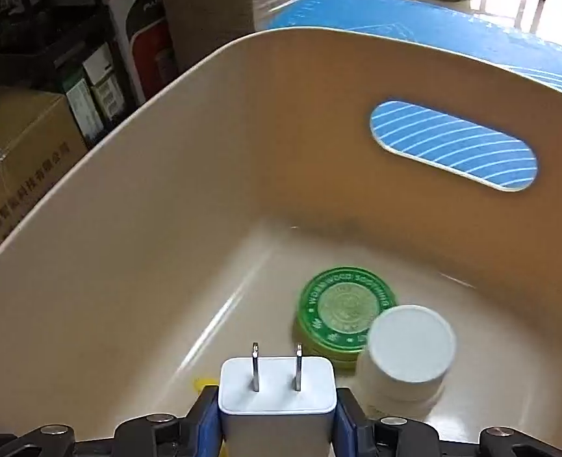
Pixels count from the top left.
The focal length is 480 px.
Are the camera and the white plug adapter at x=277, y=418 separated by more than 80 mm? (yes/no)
Yes.
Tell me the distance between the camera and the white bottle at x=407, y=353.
Around 165 mm.
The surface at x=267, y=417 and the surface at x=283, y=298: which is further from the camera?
The surface at x=283, y=298.
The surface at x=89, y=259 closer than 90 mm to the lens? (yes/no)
No.
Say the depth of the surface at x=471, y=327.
Around 232 mm.
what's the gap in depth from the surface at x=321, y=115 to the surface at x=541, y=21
Around 1248 mm.
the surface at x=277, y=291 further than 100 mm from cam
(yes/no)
Yes.
